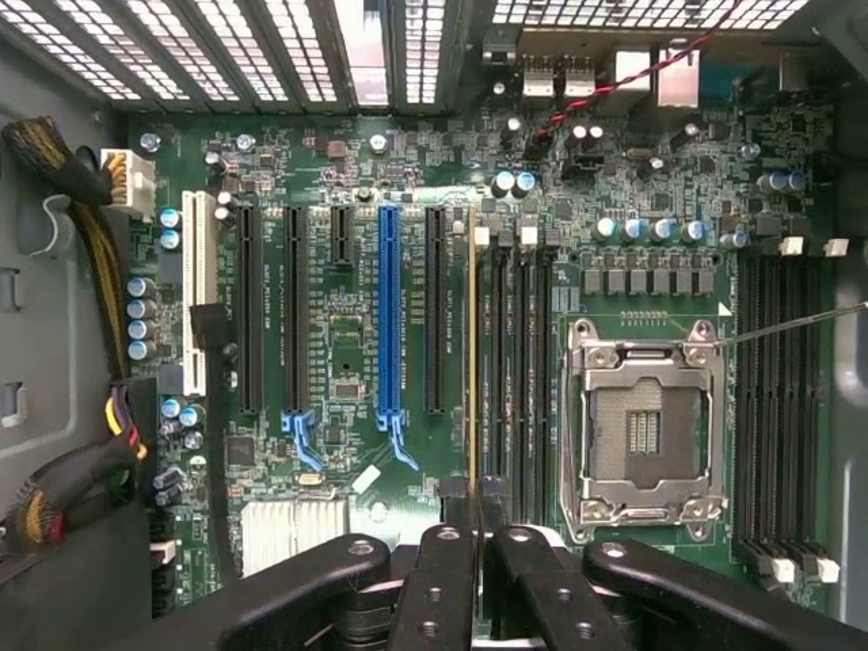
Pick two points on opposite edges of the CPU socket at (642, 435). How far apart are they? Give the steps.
Real size ~ 8.4 cm
Edges: (641, 340), (643, 524)
Size in the image = sqrt((643 - 641)**2 + (524 - 340)**2) = 184 px
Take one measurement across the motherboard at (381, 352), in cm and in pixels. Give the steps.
Real size ~ 31.6 cm
Edges: (130, 351), (829, 356)
Size in the image = sqrt((829 - 130)**2 + (356 - 351)**2) = 699 px
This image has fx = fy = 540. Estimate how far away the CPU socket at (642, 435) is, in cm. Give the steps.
Distance = focal length * real size / size in the image = 540 * 8.4 / 184 = 24.7 cm
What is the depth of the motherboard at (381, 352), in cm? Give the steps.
Distance = focal length * real size / size in the image = 540 * 31.6 / 699 = 24.4 cm
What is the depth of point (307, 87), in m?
0.211
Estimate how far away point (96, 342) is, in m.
0.223
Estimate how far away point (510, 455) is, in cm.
24.0
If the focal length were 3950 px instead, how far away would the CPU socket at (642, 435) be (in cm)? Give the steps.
Distance = focal length * real size / size in the image = 3950 * 8.4 / 184 = 180.3 cm
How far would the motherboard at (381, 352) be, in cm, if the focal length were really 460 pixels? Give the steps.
Distance = focal length * real size / size in the image = 460 * 31.6 / 699 = 20.8 cm
